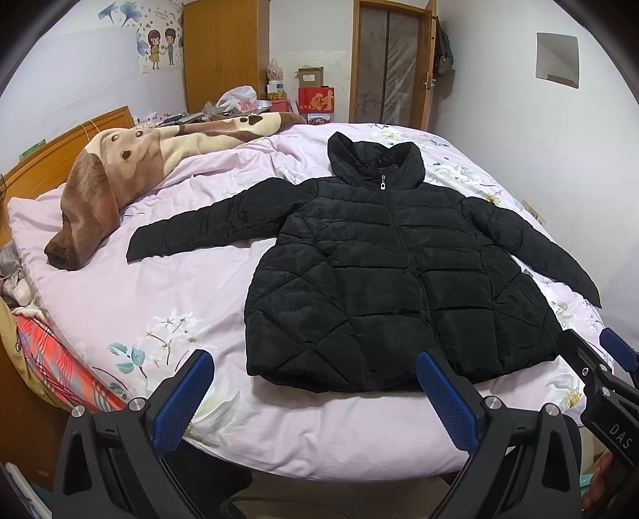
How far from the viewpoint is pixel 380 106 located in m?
2.544

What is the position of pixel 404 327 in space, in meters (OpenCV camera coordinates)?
(0.107, 0.056, 0.292)

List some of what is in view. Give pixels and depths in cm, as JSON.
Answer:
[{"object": "pink bed", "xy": [168, 296], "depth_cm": 38.5}]

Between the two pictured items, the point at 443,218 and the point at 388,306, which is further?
the point at 443,218

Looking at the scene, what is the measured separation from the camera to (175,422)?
69mm

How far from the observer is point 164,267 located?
0.443m

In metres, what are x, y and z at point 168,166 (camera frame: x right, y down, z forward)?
(-0.550, -0.425, 0.731)

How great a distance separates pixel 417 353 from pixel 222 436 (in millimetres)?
244

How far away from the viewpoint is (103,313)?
1.121ft

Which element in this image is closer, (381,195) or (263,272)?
(263,272)

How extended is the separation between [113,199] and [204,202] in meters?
0.321

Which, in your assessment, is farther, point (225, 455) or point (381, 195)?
point (381, 195)

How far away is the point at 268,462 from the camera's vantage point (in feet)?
0.715

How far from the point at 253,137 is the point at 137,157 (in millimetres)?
560

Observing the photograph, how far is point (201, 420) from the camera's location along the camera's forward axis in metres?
0.234

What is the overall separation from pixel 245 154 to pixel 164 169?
314mm

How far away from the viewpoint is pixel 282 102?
2121 mm

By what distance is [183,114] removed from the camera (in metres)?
1.429
